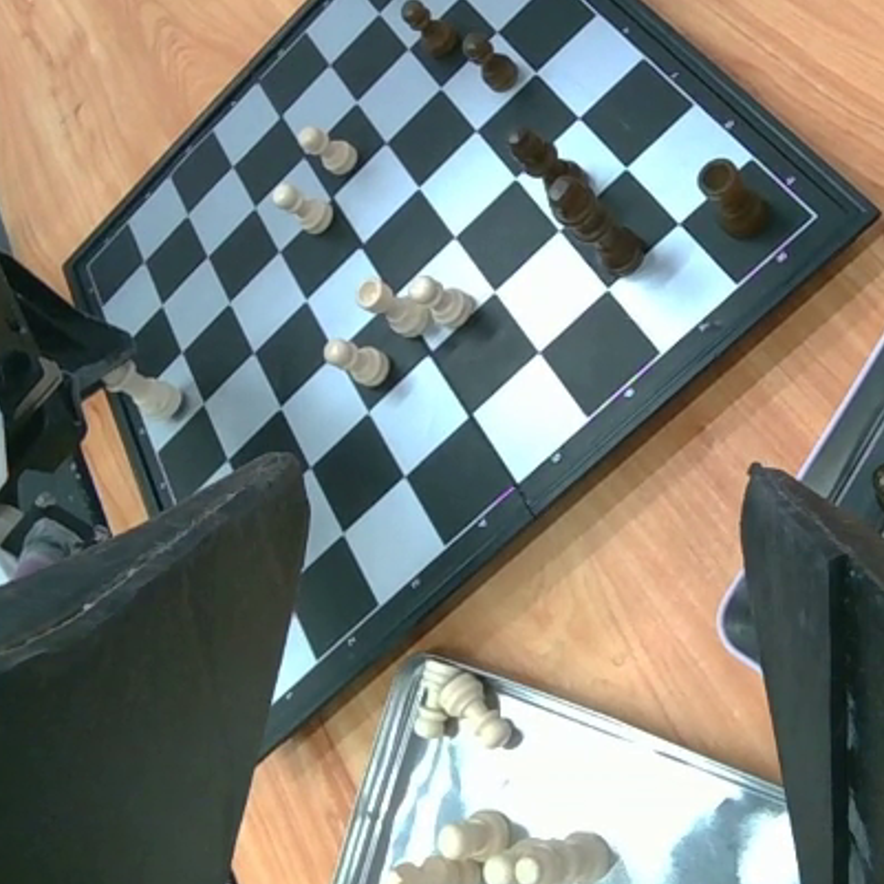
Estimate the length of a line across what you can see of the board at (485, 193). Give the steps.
Actual size ~ 31.2 cm
Edges: (147, 498), (669, 29)
Size in pixels = sqrt((669 - 147)**2 + (498 - 29)**2) = 702 px
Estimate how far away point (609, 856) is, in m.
0.31
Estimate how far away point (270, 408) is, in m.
0.42
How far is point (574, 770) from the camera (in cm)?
32.3
